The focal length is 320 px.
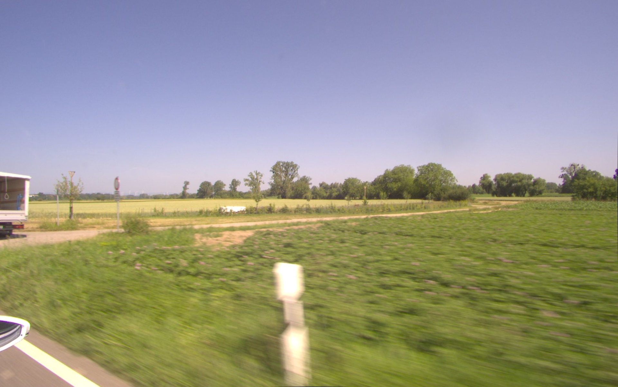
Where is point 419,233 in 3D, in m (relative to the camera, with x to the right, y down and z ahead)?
(5.55, 1.63, 15.88)

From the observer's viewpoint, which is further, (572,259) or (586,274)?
(572,259)

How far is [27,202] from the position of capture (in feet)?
48.7

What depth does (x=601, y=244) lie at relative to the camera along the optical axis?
11815mm

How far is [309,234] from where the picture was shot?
13.3 m

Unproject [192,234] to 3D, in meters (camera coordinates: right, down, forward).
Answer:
(-5.83, 1.69, 15.76)

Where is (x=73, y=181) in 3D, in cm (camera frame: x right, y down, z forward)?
(-1951, -146, 2613)

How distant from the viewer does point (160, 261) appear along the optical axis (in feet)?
23.4

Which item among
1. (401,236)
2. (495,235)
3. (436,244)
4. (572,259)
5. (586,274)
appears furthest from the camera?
(495,235)

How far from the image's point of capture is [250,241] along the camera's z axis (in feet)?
35.4

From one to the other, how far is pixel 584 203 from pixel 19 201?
242ft

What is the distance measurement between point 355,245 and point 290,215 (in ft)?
89.7

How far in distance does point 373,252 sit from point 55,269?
6943mm

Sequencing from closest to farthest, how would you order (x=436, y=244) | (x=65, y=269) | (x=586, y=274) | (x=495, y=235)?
(x=65, y=269), (x=586, y=274), (x=436, y=244), (x=495, y=235)

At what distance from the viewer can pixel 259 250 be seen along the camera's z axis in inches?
350

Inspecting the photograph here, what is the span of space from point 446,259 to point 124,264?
739cm

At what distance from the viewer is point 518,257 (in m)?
8.50

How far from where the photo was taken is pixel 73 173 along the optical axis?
26.8 metres

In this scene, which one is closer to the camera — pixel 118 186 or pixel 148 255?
pixel 148 255

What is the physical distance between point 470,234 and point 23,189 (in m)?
21.4

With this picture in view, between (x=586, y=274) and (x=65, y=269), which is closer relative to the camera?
(x=65, y=269)

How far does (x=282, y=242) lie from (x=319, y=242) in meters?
1.22

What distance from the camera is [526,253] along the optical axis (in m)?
9.23
